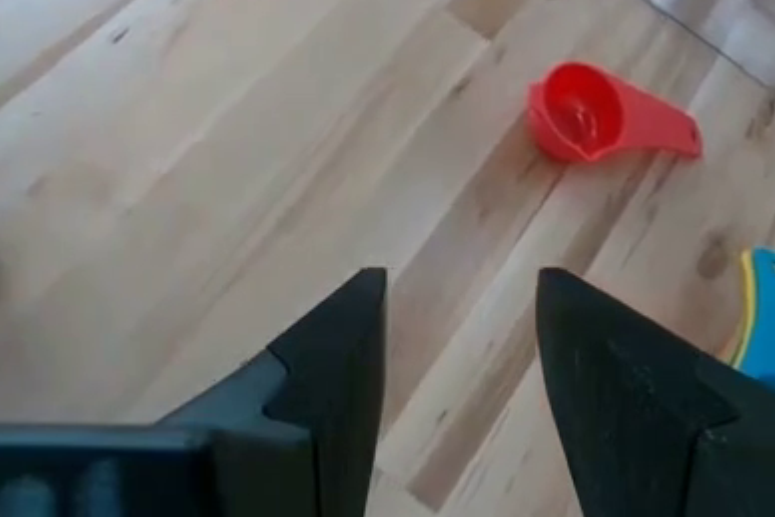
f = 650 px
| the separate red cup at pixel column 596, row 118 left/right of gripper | right |
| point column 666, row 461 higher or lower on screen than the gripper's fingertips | lower |
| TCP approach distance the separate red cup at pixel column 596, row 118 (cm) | 30.6 |
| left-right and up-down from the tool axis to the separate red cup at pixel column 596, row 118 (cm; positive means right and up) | 10.6, -4.4 |
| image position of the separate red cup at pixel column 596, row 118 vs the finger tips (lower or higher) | higher |
